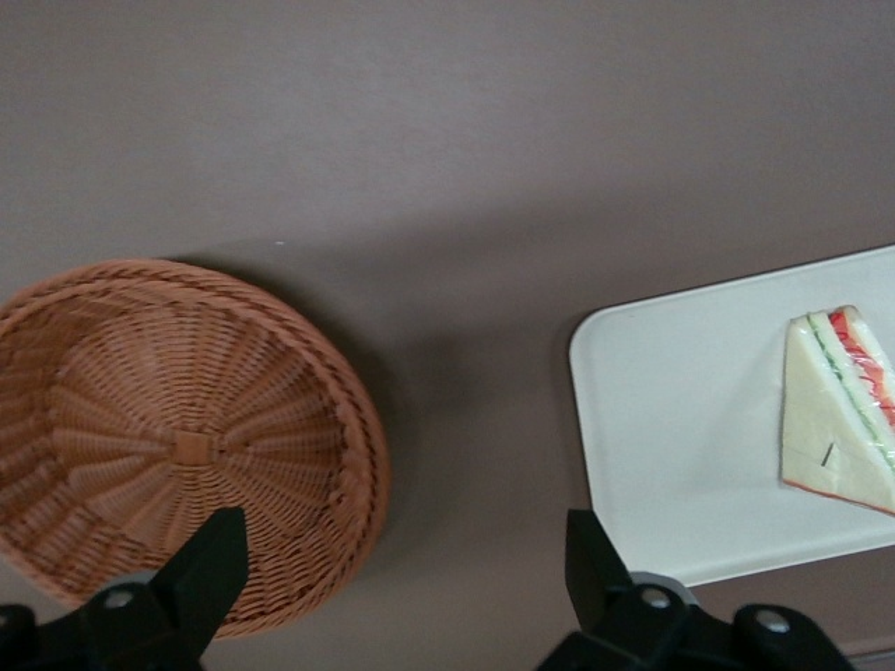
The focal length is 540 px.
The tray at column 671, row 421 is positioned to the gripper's right.
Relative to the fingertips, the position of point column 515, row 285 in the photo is higher.
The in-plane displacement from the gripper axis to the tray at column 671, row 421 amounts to 189 millimetres to the right and 54 millimetres down.
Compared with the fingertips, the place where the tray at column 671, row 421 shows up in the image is higher.
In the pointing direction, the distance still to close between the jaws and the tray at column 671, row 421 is 259 millimetres.
